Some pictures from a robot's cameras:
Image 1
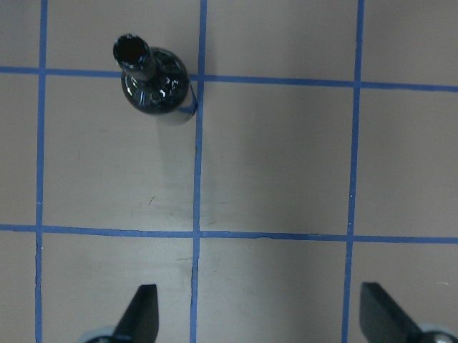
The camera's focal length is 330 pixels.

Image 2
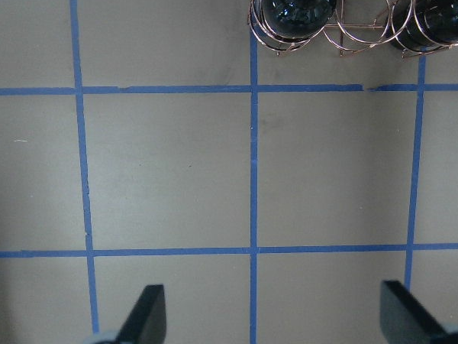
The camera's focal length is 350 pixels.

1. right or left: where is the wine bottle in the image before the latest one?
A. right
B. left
B. left
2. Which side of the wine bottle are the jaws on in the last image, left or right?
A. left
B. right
A. left
